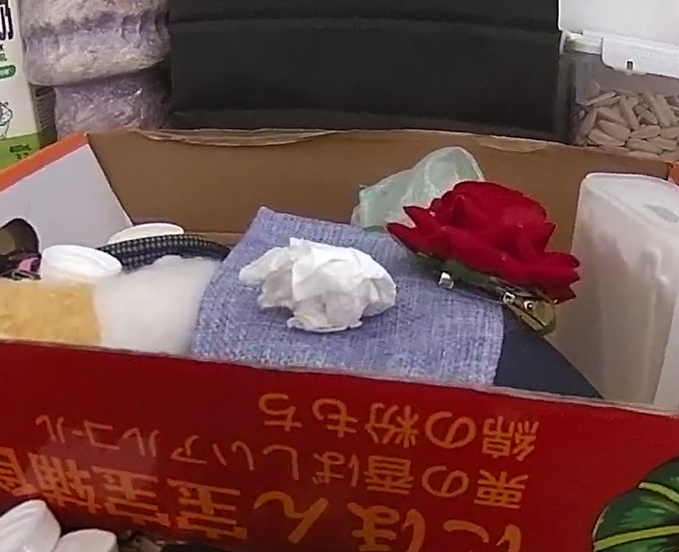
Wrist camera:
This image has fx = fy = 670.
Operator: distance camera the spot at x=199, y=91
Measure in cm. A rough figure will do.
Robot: 45
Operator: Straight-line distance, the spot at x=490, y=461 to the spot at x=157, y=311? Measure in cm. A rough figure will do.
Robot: 12
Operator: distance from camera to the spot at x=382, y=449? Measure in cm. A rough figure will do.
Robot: 14
